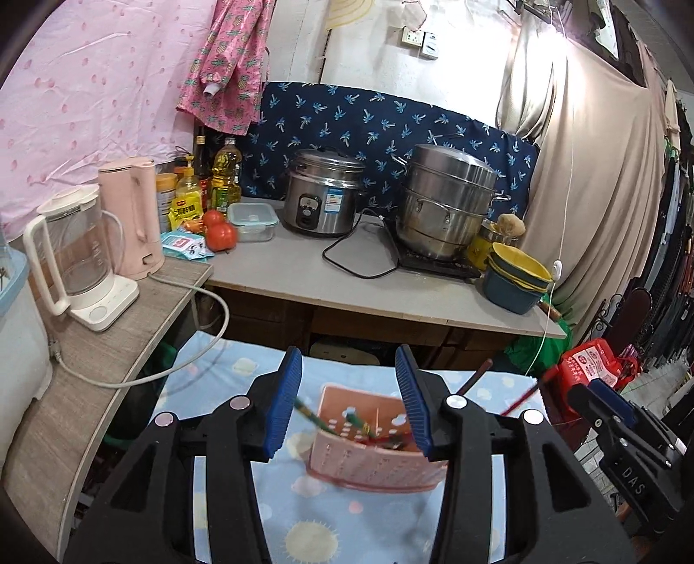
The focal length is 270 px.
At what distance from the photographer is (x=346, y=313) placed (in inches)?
27.81

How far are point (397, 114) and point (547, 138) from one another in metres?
0.614

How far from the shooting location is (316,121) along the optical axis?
0.880 m

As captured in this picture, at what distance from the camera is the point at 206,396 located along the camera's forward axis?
346mm

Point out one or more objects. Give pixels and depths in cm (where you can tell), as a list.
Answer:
- side shelf (109, 339)
- steel steamer pot (445, 204): 67.5 cm
- pink perforated utensil basket (373, 451): 20.6 cm
- rice cooker (323, 200): 75.8 cm
- counter (391, 295): 64.2 cm
- light blue patterned cloth (217, 378): 38.0 cm

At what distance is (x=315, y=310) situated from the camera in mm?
705

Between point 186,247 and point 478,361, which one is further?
point 478,361

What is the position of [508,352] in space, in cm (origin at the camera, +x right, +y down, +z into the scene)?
(59.8, 26.3, 83.6)

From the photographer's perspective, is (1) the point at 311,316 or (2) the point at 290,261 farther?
(1) the point at 311,316

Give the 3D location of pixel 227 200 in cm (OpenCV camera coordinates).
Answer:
(-39.8, -27.1, 79.7)

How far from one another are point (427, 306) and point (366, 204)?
615 mm

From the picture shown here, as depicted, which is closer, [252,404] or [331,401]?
[252,404]

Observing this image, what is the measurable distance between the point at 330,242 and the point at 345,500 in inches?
27.76

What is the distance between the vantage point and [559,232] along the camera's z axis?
2.865ft

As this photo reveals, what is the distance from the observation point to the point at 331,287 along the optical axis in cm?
62.0

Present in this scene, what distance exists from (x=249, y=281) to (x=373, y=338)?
15.59 inches

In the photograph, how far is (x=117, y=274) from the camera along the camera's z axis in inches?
15.73

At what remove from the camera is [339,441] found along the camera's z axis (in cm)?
21.1
